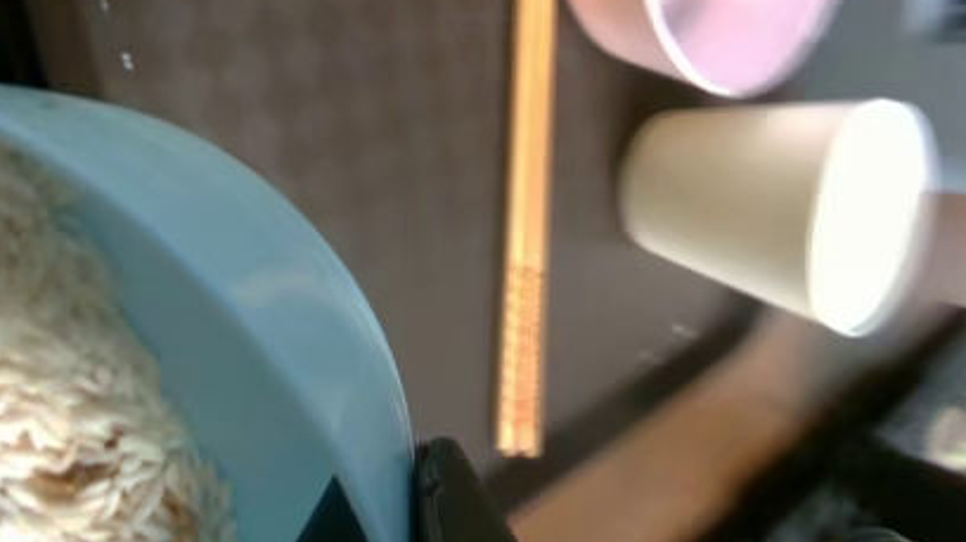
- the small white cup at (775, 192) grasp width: 2.6in
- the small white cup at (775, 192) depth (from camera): 9.7in
